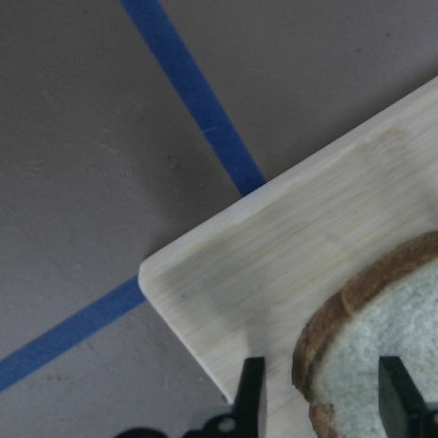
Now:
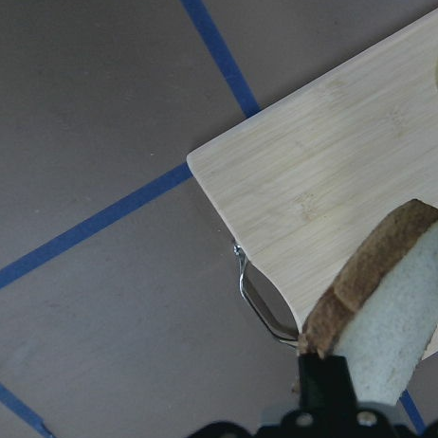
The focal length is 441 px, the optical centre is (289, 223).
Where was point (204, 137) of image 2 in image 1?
[170, 233]
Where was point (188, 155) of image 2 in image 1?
[141, 266]
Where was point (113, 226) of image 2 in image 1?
[17, 388]
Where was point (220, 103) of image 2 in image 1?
[196, 175]
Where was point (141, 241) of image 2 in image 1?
[69, 408]
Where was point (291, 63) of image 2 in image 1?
[315, 104]
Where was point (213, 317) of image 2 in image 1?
out of view
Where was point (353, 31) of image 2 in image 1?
[415, 48]
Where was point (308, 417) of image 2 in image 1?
on the gripper
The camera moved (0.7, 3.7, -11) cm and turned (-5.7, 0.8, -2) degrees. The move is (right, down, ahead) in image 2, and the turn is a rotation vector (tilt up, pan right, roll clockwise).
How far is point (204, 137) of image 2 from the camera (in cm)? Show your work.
Match in image 1: (170, 233)
Lens distortion: small
With the camera's turn undone = (170, 233) rotated by (5.7, -0.8, 2) degrees = (163, 185)
Shift in y = 185 − 137 = 48 px
Pixels from centre = 185 − 223 = -38 px
Depth = (focal length × move down − pixels from centre × move ahead) / shift = (441 × 3.7 − (-38) × (-11)) / 48 = (1631.7 − 418) / 48 = 1213.7 / 48 = 25.3 cm
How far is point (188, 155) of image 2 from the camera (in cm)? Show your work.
Match in image 1: (141, 266)
Lens distortion: small
With the camera's turn undone = (141, 266) rotated by (5.7, -0.8, 2) degrees = (134, 217)
Shift in y = 217 − 155 = 62 px
Pixels from centre = 217 − 223 = -6 px
Depth = (focal length × move down − pixels from centre × move ahead) / shift = (441 × 3.7 − (-6) × (-11)) / 62 = (1631.7 − 66) / 62 = 1565.7 / 62 = 25.3 cm
